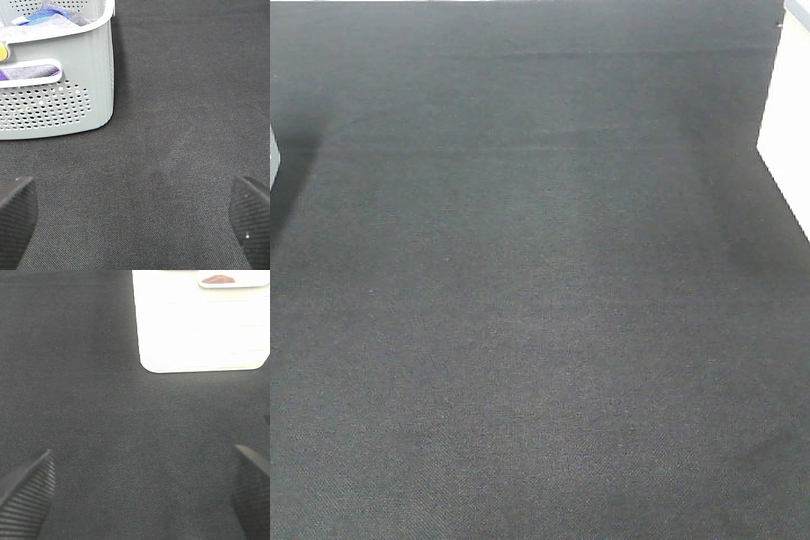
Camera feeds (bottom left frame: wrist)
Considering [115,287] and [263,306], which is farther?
[115,287]

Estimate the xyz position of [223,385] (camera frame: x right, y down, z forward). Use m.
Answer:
(0.149, -0.033, 0.471)

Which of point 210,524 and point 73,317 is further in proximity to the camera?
point 73,317

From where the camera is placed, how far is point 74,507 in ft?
1.15

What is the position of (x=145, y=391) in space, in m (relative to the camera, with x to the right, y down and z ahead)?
(0.017, -0.022, 0.461)

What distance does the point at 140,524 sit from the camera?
340 millimetres

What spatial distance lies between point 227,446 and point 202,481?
0.219 ft

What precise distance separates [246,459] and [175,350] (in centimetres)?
34.6

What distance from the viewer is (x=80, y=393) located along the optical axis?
457mm

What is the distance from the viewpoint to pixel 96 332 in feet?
1.80

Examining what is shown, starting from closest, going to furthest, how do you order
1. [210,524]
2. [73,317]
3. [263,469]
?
1. [263,469]
2. [210,524]
3. [73,317]

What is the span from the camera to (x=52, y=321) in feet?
1.86

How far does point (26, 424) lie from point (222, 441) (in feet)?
0.95

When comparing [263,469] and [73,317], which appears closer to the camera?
[263,469]

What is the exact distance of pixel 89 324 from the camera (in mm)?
564

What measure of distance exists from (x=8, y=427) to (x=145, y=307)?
26.0 cm

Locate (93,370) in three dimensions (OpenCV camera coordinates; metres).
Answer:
(-0.073, -0.060, 0.488)

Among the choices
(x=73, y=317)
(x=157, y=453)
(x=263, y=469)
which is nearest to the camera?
(x=263, y=469)

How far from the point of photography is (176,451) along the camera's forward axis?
0.40 m

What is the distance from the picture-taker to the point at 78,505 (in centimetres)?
35.2

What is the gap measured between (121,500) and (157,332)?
233 mm

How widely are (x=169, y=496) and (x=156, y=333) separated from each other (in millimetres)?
222

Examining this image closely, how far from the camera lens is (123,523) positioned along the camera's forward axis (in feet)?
1.11
